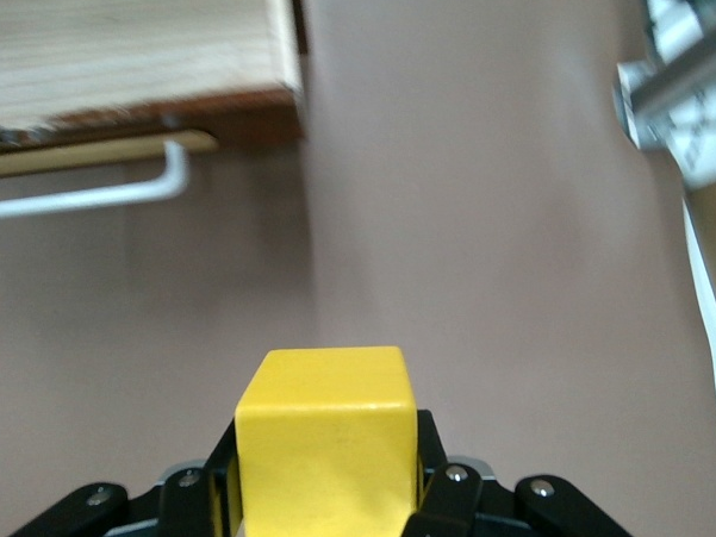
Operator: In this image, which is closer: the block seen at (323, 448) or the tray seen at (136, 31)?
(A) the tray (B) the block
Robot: B
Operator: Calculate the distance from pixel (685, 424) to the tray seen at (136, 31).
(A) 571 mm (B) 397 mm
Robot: A
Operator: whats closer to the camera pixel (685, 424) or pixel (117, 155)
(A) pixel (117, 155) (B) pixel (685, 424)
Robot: A
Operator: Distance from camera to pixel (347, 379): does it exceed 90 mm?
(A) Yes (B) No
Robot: A
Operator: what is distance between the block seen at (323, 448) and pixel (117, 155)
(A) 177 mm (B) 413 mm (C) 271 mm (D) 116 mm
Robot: C
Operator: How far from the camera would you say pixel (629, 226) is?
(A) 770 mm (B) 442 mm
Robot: B
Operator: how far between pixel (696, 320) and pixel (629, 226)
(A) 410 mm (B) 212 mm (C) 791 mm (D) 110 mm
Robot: D
